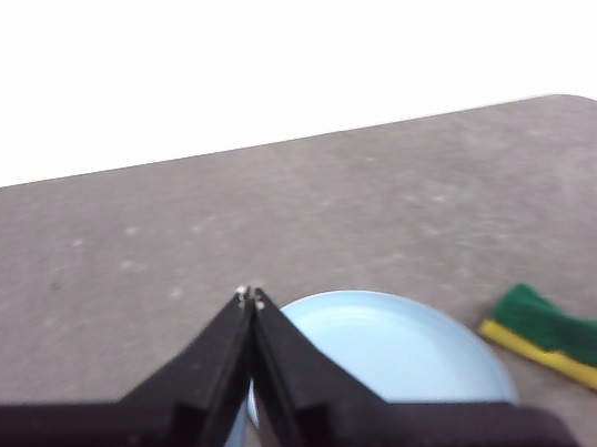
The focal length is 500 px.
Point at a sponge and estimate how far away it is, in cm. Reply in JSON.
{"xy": [543, 333], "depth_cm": 42.2}
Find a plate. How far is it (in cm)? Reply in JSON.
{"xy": [392, 345], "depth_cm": 44.3}
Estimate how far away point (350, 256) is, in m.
0.57
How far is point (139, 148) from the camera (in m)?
0.78
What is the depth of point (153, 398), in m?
0.08
